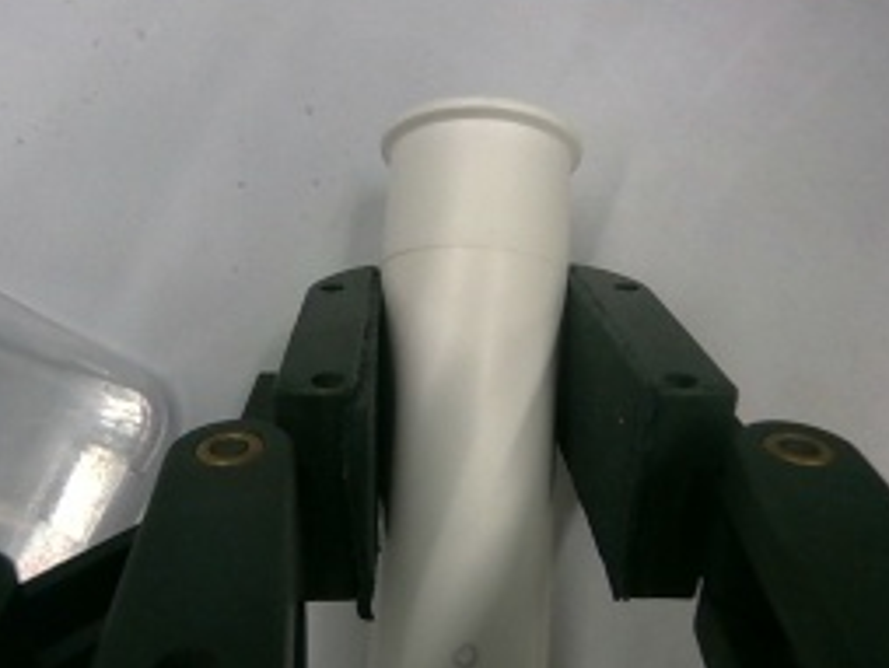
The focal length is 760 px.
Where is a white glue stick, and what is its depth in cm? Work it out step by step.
Position in the image: (474, 403)
Edge pixels: (395, 441), (549, 447)
Size in the image = √((549 - 395)² + (447 - 441)²) = 154 px
Physical size ≈ 1.7 cm
Distance = focal length × physical size / size in the image = 760 × 1.7 / 154 = 8.4 cm
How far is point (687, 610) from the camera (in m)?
0.104
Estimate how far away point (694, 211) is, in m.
0.115
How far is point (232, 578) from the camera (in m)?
0.055
